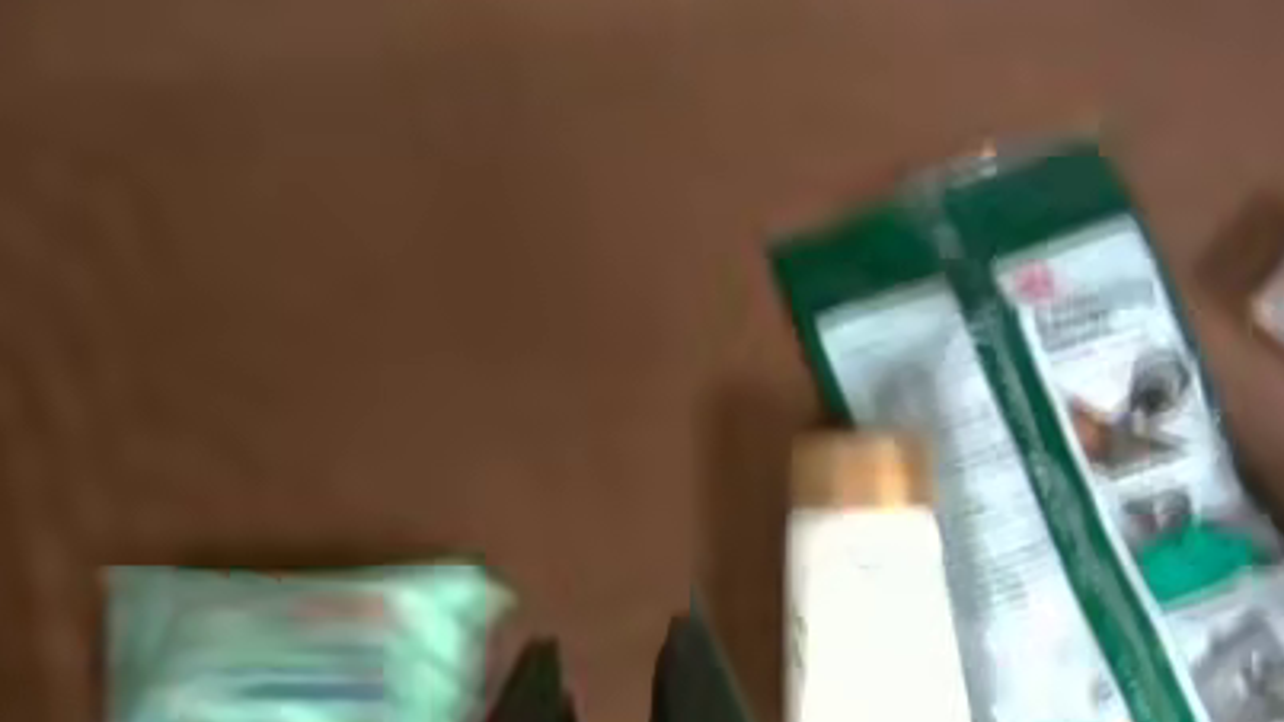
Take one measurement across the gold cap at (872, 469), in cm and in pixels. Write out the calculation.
True size ≈ 4.8 cm
Endpoints: (793, 469), (931, 469)
Size in pixels = 931 − 793 = 138 px
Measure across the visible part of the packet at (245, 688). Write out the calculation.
True size ≈ 13.7 cm
Endpoints: (110, 688), (480, 688)
Size in pixels = 480 − 110 = 370 px
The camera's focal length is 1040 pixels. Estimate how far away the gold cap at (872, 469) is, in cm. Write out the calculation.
Distance = focal length × true size / size in pixels = 1040 × 4.8 / 138 = 36.2 cm
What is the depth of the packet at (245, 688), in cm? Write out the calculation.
Distance = focal length × true size / size in pixels = 1040 × 13.7 / 370 = 38.5 cm
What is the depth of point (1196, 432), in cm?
38.3
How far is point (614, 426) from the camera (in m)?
0.406
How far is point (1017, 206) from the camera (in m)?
0.421
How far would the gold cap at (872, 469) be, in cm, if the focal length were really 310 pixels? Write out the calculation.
Distance = focal length × true size / size in pixels = 310 × 4.8 / 138 = 10.8 cm
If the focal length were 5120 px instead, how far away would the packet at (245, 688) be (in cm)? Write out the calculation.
Distance = focal length × true size / size in pixels = 5120 × 13.7 / 370 = 189.6 cm
